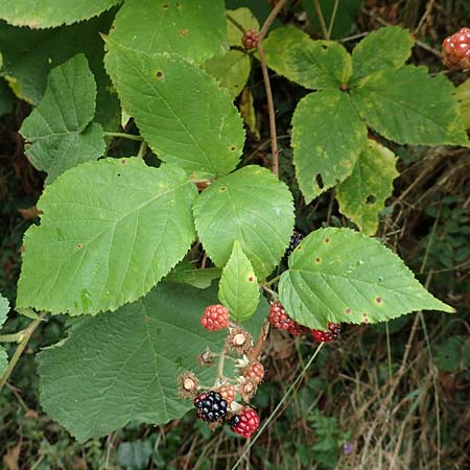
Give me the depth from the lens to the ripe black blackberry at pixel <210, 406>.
44.2 cm
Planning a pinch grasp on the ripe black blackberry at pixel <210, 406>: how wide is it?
1.6 cm
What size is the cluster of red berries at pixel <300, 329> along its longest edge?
3.6 cm
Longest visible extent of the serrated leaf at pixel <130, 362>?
14.7 cm
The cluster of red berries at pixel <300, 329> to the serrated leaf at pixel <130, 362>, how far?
12.7 cm
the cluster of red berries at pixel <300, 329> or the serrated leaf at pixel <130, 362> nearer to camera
The cluster of red berries
